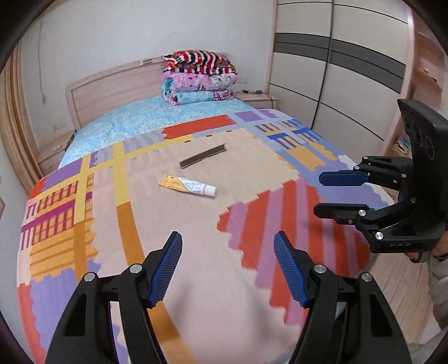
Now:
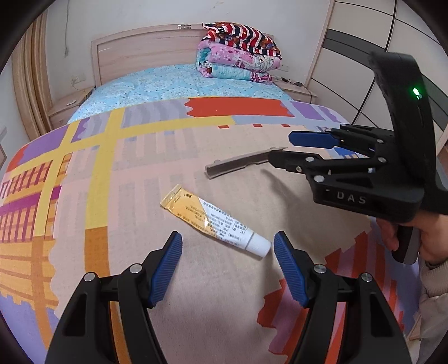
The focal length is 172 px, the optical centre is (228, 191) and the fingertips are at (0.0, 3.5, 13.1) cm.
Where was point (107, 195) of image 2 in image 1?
[126, 188]
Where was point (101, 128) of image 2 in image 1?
[110, 155]
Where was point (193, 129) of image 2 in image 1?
[170, 146]
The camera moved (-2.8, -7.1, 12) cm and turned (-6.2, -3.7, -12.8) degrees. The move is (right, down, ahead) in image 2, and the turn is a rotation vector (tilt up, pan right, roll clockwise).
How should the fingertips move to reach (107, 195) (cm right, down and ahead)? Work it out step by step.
Same point in image 1: (126, 188)
Lens distortion: too large to triangulate
Depth: about 13.3 cm
Right of the camera: about -11.5 cm
Down from the camera: about 0.4 cm
Offset = (right, down, depth) - fingertips = (-11.5, 0.4, 13.3) - (0.0, 3.5, 13.1) = (-11.5, -3.1, 0.2) cm
If I closed now, would that point be between the fingertips? no
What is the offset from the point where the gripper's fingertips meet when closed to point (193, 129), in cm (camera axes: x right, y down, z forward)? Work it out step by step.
Same point in image 1: (170, 146)
Lens distortion: too large to triangulate
Depth: about 20.2 cm
Right of the camera: about -4.4 cm
Down from the camera: about -7.8 cm
Offset = (right, down, depth) - fingertips = (-4.4, -7.8, 20.2) - (0.0, 3.5, 13.1) = (-4.4, -11.3, 7.1) cm
If I closed now, would that point be between the fingertips? no
